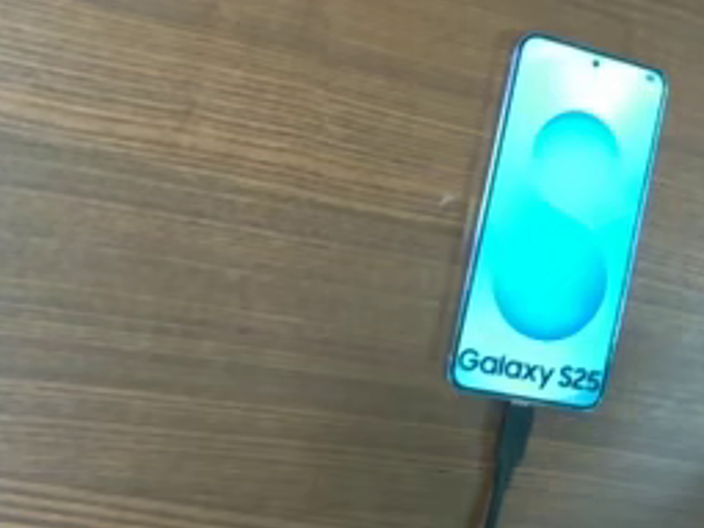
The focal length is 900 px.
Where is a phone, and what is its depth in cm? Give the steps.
Position in the image: (578, 128)
Edge pixels: (522, 399), (594, 50)
Apparent span = √((594 − 522)² + (399 − 50)²) = 356 px
Real span ≈ 14.6 cm
Distance = focal length × real span / apparent span = 900 × 14.6 / 356 = 36.9 cm
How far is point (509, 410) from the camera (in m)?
0.371
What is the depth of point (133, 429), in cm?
32.7
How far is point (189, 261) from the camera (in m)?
0.331
